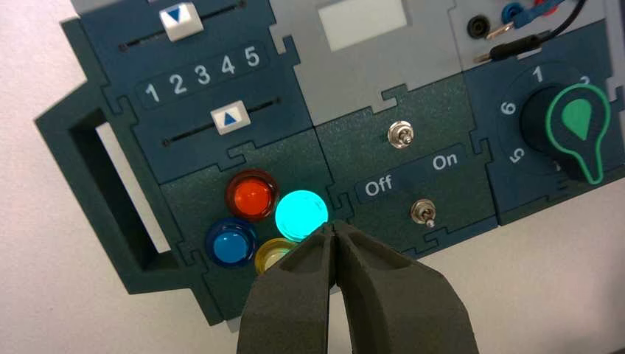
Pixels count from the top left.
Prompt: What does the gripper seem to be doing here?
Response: Reaching toward the panel's colored buttons

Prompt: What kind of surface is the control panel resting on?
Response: It is resting on a plain, pale surface.

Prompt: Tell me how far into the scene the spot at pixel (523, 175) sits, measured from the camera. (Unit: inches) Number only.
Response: 8.4

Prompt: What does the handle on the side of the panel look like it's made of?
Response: It looks like it is made of dark green plastic.

